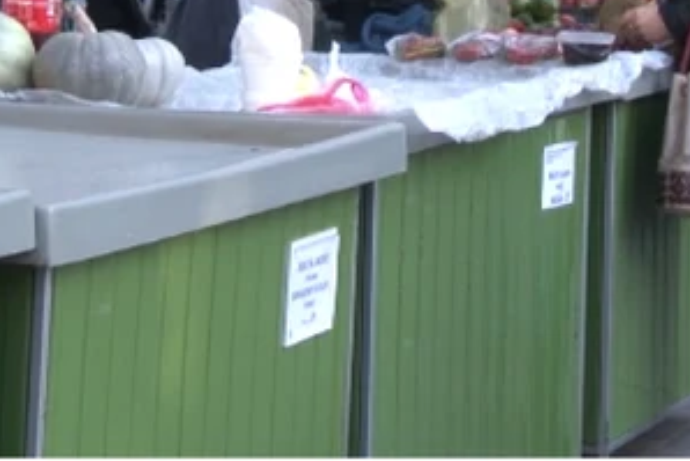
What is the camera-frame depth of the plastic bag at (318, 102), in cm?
485.9
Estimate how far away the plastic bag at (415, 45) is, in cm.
601.6
